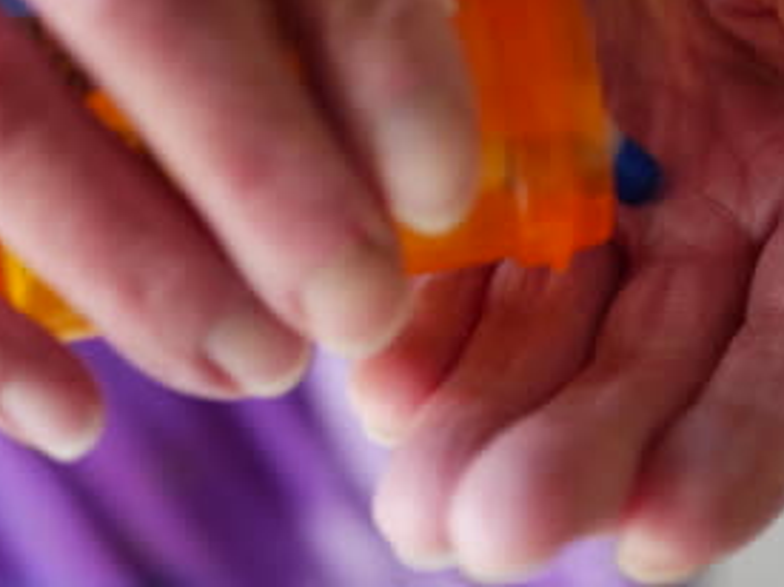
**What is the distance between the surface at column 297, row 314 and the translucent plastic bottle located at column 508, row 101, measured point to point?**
0.039 m

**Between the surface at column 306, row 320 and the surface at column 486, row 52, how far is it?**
0.042 m

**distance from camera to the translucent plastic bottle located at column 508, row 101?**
0.226 m

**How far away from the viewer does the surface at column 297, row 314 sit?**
0.202 m

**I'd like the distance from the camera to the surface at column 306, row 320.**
0.202 m

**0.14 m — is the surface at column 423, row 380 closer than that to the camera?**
No

